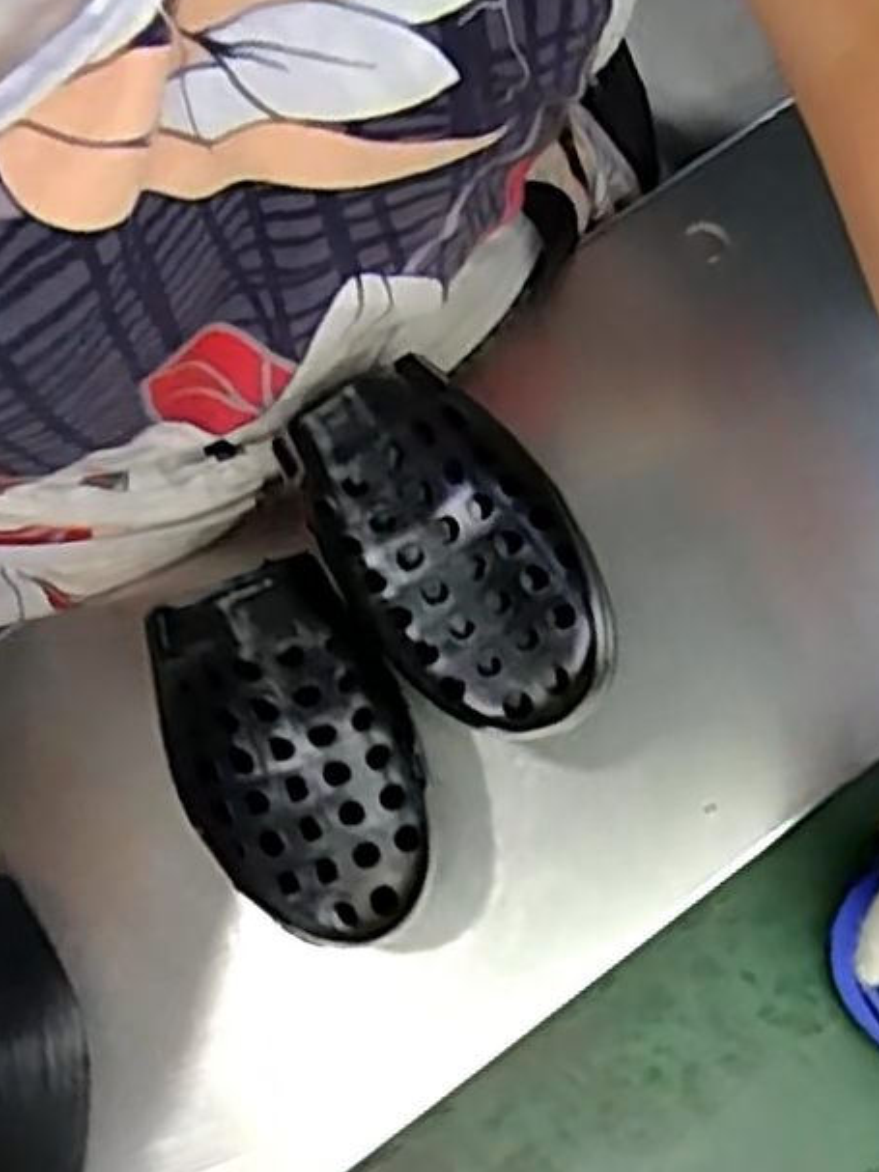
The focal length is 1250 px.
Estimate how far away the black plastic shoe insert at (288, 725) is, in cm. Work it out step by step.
Endpoints: (224, 586), (370, 943)
Actual span ≈ 12.6 cm
Span in pixels = √((370 - 224)² + (943 - 586)²) = 386 px
Depth = focal length × actual span / span in pixels = 1250 × 12.6 / 386 = 40.8 cm
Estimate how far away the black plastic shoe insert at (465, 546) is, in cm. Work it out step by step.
Endpoints: (333, 390), (577, 714)
Actual span ≈ 12.7 cm
Span in pixels = √((577 - 333)² + (714 - 390)²) = 406 px
Depth = focal length × actual span / span in pixels = 1250 × 12.7 / 406 = 39.1 cm
